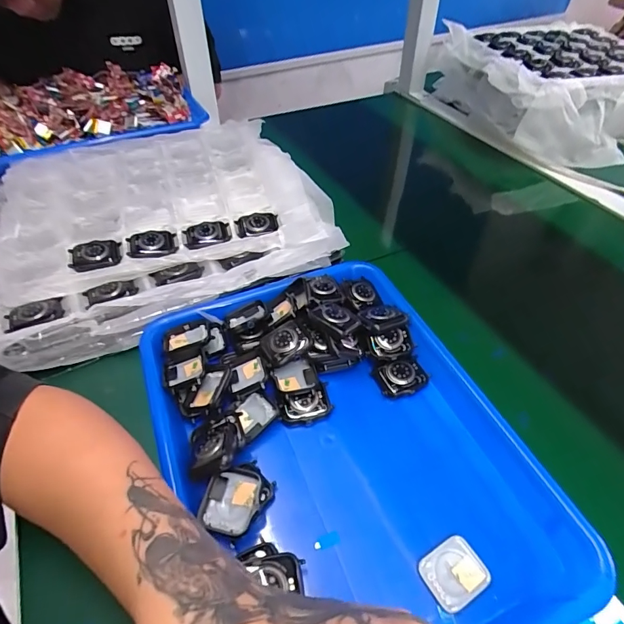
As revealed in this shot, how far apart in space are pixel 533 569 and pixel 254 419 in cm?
22.1

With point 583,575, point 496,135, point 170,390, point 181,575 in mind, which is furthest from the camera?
point 496,135

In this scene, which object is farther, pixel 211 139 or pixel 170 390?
pixel 211 139

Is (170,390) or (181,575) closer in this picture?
(181,575)

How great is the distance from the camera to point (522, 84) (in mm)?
592

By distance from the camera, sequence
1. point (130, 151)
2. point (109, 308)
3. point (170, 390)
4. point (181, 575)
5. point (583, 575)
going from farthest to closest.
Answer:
point (130, 151) > point (109, 308) > point (170, 390) > point (583, 575) > point (181, 575)

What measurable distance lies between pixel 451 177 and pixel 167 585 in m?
0.821

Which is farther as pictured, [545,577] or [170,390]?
[170,390]

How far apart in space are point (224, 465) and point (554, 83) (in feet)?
2.247

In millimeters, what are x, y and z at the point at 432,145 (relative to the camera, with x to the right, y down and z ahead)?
(254, -350, 870)

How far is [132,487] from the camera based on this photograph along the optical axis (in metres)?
0.206

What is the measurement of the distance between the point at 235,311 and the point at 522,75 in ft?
1.810

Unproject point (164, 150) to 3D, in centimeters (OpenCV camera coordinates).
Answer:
(-20.3, -22.2, 56.9)

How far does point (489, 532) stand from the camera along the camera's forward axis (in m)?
0.292

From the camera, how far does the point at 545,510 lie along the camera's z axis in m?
0.287

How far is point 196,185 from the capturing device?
52.8 centimetres

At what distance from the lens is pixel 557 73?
627mm

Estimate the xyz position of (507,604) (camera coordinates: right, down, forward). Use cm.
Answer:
(12.4, 18.6, 26.3)

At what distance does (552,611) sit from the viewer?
0.244m

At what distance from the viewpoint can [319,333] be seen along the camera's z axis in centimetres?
36.7

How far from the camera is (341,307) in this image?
0.389 m

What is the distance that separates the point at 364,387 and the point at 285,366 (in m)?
0.073

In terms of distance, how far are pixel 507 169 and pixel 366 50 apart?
897mm
